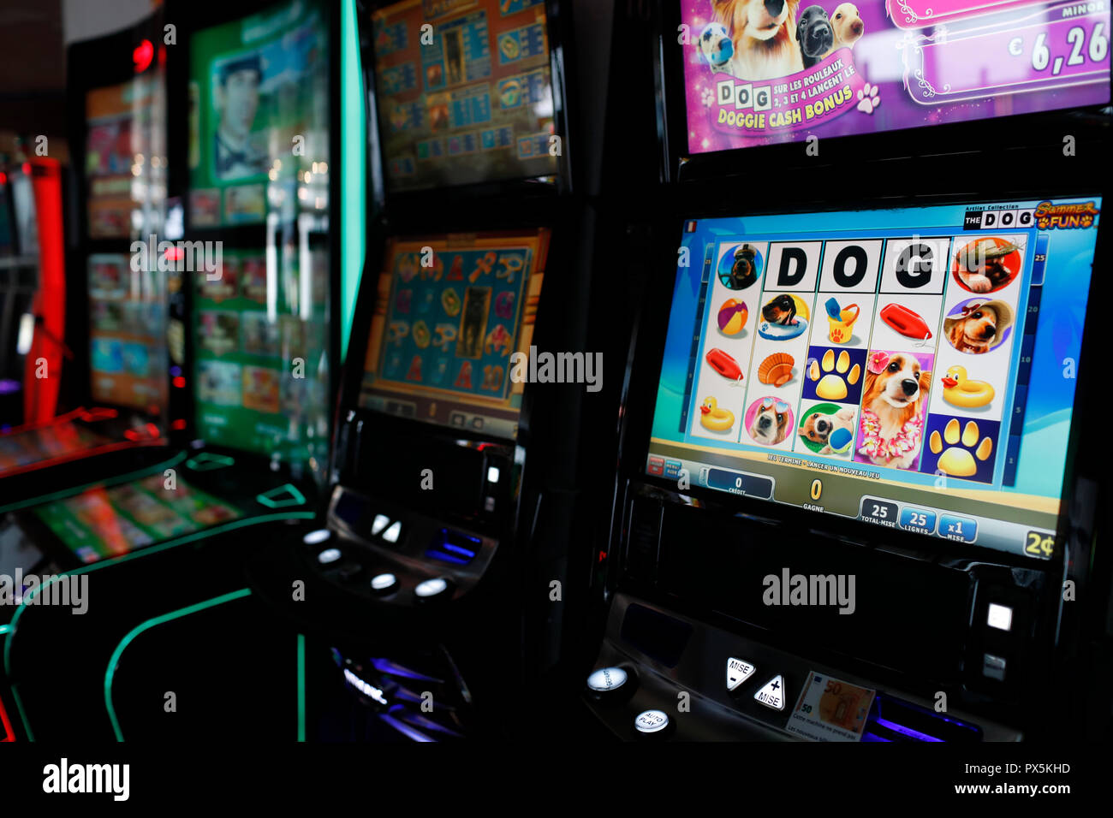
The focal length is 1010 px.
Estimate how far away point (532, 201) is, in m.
1.47
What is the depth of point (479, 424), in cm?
149.5
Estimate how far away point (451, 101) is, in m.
1.58
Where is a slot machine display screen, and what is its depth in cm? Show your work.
Position in the image: (883, 364)
Edge pixels: (663, 367), (1076, 361)
Size in pixels = sqrt((1076 - 663)^2 + (367 - 361)^2) = 413 px
Actual size ≈ 45.0 cm
Distance = focal length * actual size / size in pixels = 1010 * 45.0 / 413 = 110.0 cm
